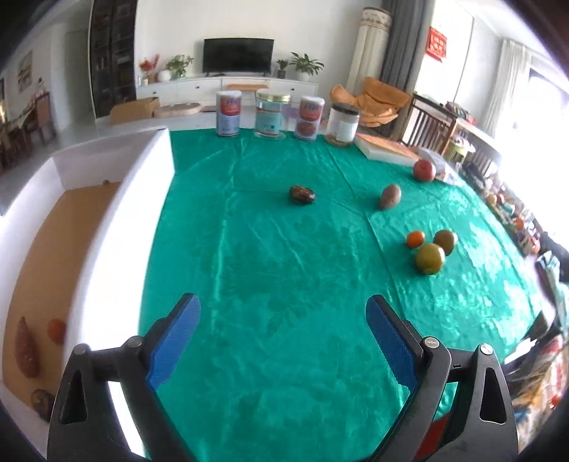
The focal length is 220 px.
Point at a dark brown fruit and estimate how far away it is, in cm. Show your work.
Pixel: (302, 193)
Opposite edges: (289, 192), (315, 198)
Apparent size = sqrt((315 - 289)**2 + (198 - 192)**2) = 27 px
Physical size ~ 4.4 cm
Depth = focal length * physical size / apparent size = 220 * 4.4 / 27 = 35.9 cm
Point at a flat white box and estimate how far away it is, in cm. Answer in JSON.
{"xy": [386, 148], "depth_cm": 56.0}
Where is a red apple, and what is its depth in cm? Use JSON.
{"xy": [424, 170], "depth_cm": 48.0}
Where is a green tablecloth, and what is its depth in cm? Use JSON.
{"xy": [277, 270], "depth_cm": 26.9}
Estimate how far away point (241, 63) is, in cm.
207.7
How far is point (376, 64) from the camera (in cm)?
192.0
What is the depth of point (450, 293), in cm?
27.0
